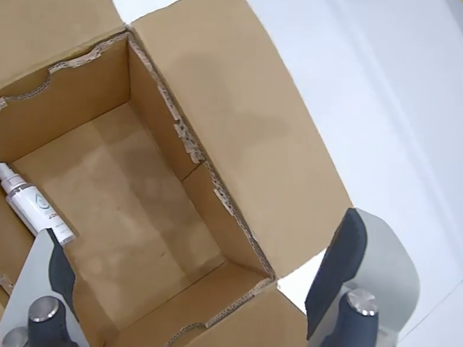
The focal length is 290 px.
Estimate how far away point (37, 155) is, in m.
0.399
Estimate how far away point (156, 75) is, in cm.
29.3
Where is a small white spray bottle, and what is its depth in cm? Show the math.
Pixel: (29, 204)
Edge pixels: (17, 214), (42, 195)
Size in pixels = sqrt((42 - 17)**2 + (214 - 195)**2) = 31 px
Actual size ~ 3.6 cm
Depth = focal length * actual size / size in pixels = 290 * 3.6 / 31 = 33.7 cm
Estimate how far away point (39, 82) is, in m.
0.276
